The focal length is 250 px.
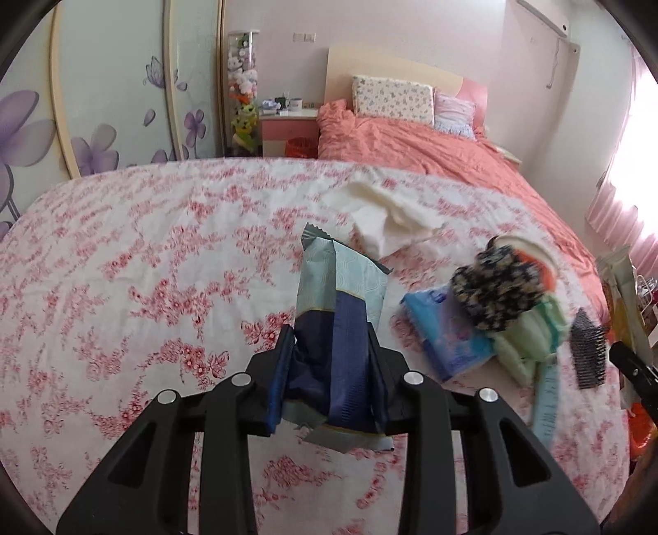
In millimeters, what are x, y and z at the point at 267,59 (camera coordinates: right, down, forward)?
(-491, -1710, 1494)

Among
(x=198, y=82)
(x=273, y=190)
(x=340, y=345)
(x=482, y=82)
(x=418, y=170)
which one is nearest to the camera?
(x=340, y=345)

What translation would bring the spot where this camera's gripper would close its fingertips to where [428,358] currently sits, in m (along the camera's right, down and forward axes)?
(0.075, 0.031, 0.039)

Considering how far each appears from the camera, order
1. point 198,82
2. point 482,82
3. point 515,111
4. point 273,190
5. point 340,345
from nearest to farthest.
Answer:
point 340,345
point 273,190
point 198,82
point 482,82
point 515,111

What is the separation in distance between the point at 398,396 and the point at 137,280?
0.761ft

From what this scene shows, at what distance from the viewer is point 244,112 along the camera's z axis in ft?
5.455

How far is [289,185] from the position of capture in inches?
12.47

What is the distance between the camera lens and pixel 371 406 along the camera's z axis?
3.19 inches

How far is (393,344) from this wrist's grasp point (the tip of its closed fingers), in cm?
6.9

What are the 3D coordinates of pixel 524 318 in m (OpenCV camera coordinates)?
(0.162, 0.041, 0.160)

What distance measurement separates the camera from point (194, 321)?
17.0 centimetres

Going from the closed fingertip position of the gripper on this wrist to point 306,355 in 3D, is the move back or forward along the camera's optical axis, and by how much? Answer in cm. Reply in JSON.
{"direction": "back", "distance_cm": 3.5}

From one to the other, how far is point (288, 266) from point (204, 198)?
0.160 meters

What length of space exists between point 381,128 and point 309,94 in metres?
0.803

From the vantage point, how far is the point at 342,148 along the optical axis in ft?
3.756

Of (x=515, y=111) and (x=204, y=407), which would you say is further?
(x=515, y=111)

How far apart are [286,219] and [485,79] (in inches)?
105.70

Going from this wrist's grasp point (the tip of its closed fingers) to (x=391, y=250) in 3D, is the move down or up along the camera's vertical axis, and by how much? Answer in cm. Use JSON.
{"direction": "up", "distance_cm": 5.1}

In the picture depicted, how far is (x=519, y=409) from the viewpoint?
0.137 m

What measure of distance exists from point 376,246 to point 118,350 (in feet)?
0.743

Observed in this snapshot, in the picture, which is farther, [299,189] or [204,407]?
[299,189]

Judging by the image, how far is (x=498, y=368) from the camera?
0.163m

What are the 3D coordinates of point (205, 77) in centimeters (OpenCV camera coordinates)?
(-91.0, -141.6, 131.3)

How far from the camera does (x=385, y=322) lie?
18.9cm

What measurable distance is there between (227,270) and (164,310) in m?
0.066

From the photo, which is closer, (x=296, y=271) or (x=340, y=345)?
(x=340, y=345)

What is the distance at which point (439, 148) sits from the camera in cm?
136.8
